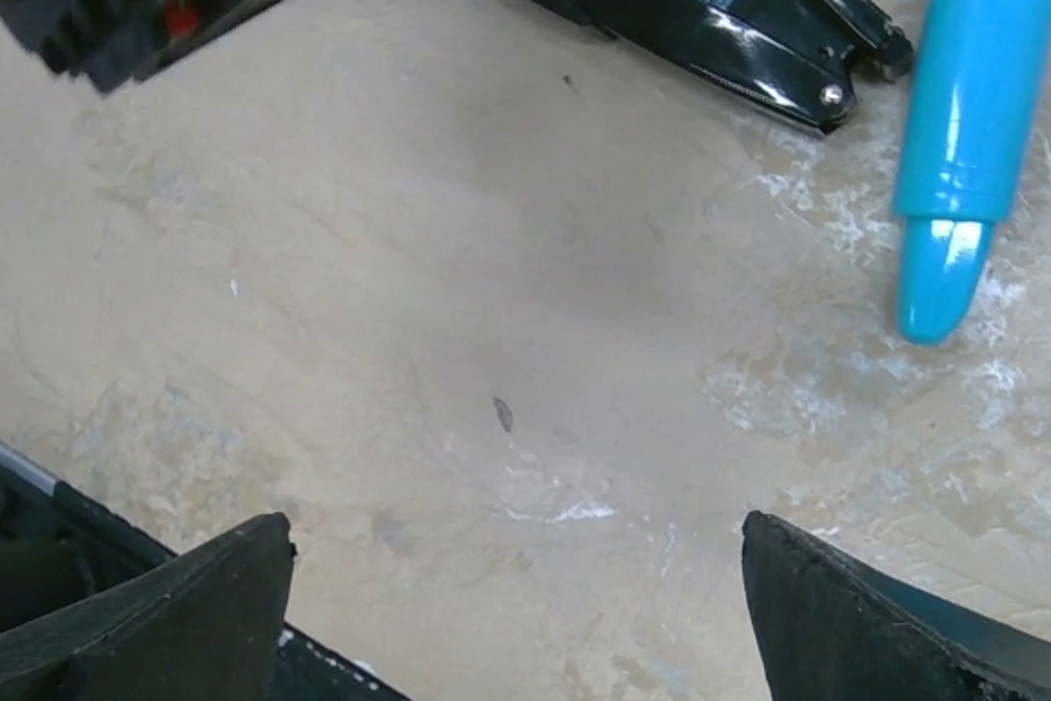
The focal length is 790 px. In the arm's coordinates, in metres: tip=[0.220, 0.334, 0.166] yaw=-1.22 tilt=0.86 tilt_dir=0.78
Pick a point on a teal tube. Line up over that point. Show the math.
Teal tube: at (988, 35)
Where the gripper would land: (698, 491)
Error right in the image ≈ 0.085 m
Error up in the image ≈ 0.130 m
Image right, in the arm's axes = (cos(yaw), sin(yaw)) = (cos(-1.22), sin(-1.22)) = (0.344, -0.939)
Image up, in the arm's axes = (-sin(yaw), cos(yaw)) = (0.939, 0.344)
Move = error right × image right + error up × image up = 0.085 × (0.344, -0.939) + 0.130 × (0.939, 0.344) = (0.151, -0.035) m
Goal = tip + move = (0.220, 0.334) + (0.151, -0.035) = (0.371, 0.299) m
Length of the move = √(0.151² + (-0.035)²) = 0.155 m
Lined up to begin with (within 0.02 m)? 0.155 ≥ 0.02, so no
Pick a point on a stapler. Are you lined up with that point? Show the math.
Stapler: at (774, 44)
Where the gripper would land: (698, 491)
Error right in the image ≈ 0.028 m
Error up in the image ≈ 0.142 m
Image right, in the arm's axes = (cos(yaw), sin(yaw)) = (cos(-1.22), sin(-1.22)) = (0.344, -0.939)
Image up, in the arm's axes = (-sin(yaw), cos(yaw)) = (0.939, 0.344)
Move = error right × image right + error up × image up = 0.028 × (0.344, -0.939) + 0.142 × (0.939, 0.344) = (0.143, 0.023) m
Goal = tip + move = (0.220, 0.334) + (0.143, 0.023) = (0.363, 0.357) m
Length of the move = √(0.143² + 0.023²) = 0.145 m
Lined up (within 0.02 m)? 0.145 ≥ 0.02, so no
